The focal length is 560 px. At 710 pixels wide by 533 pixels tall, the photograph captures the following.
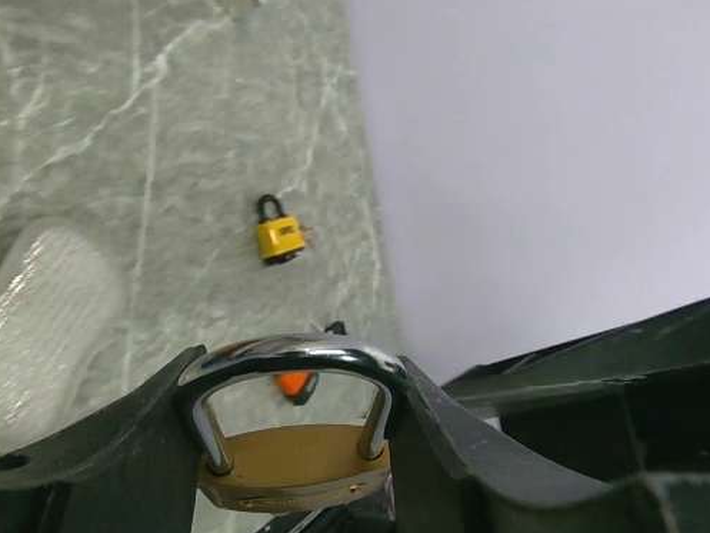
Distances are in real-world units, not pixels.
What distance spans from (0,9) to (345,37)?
1.635 feet

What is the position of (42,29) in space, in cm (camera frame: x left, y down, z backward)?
(22.2, -16.8, -39.1)

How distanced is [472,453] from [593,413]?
0.453ft

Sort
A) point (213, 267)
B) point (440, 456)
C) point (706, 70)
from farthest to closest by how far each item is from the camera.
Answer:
1. point (706, 70)
2. point (213, 267)
3. point (440, 456)

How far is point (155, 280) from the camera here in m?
0.445

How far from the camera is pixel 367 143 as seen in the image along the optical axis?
0.808m

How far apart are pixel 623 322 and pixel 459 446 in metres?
0.709

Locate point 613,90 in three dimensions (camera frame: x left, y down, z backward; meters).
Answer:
(-0.308, -0.209, -0.693)

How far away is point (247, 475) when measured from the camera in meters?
0.139

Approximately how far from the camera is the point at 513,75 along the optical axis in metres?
0.746

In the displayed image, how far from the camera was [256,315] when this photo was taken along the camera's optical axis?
54.6cm

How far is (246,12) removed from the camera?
1.882 ft

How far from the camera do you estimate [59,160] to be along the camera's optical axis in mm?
387

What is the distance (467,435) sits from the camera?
0.090m

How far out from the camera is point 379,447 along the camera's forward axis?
0.141 metres

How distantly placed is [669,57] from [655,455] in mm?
616

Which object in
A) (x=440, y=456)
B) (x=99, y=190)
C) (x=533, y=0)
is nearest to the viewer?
(x=440, y=456)

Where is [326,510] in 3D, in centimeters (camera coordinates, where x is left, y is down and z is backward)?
(3.2, 27.2, -60.5)

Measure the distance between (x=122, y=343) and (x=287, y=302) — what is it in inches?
8.36

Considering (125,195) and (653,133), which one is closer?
(125,195)

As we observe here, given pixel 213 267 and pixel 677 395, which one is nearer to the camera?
pixel 677 395

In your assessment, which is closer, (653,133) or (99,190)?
(99,190)

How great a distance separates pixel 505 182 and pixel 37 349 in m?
0.609
